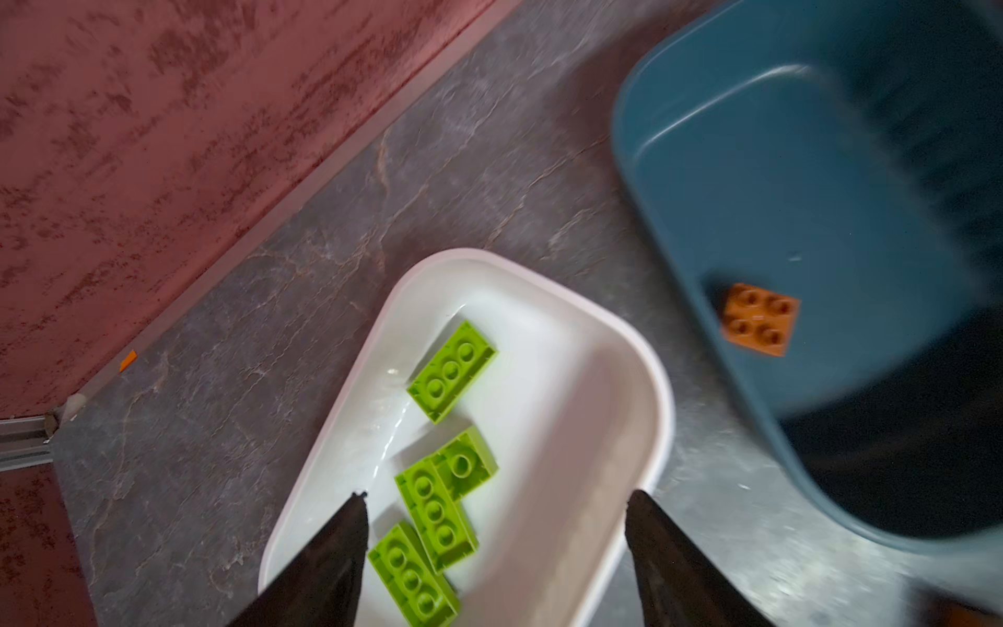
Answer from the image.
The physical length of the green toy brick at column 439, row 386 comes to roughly 6.4 cm.
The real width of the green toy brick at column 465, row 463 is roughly 3.6 cm.
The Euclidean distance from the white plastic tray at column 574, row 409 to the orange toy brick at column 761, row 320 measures 11.7 cm.
